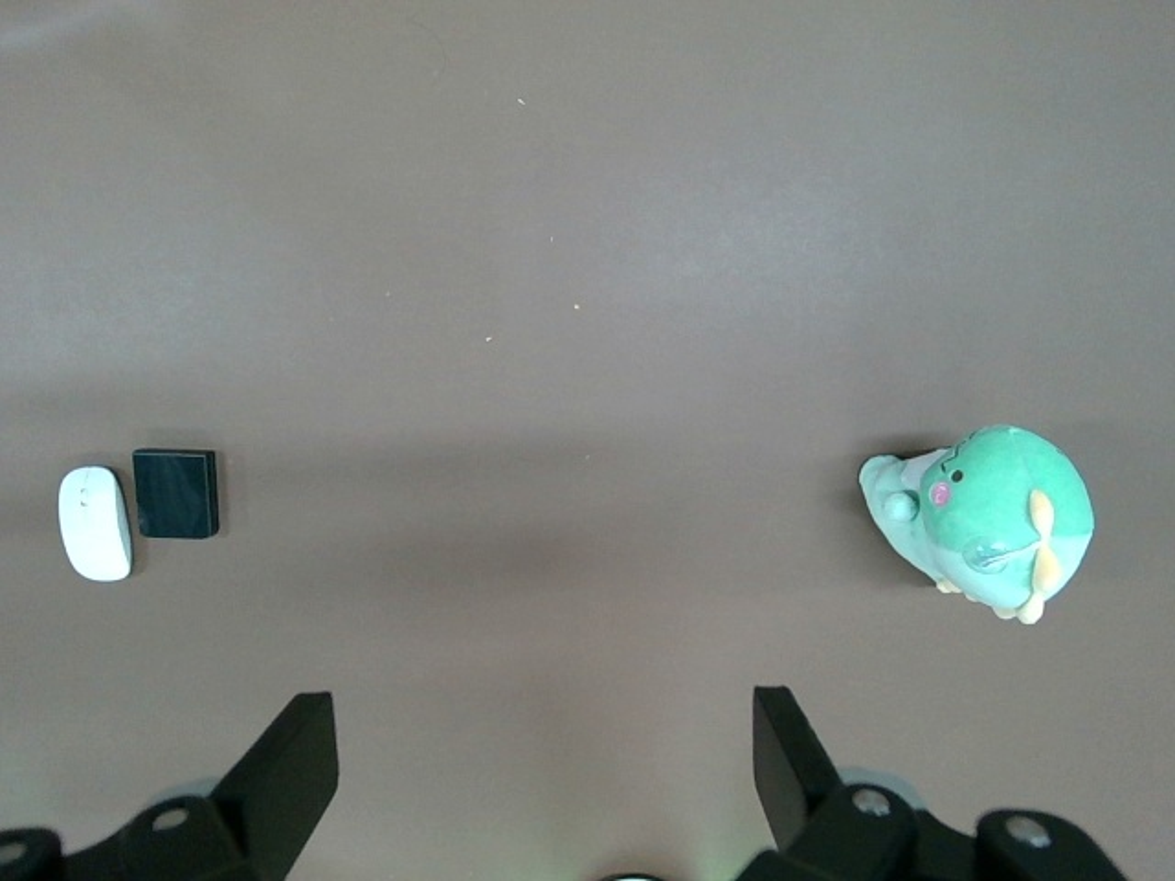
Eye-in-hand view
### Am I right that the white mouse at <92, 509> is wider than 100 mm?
No.

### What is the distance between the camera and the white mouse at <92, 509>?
66.5 cm.

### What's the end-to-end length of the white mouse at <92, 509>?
11.3 cm.

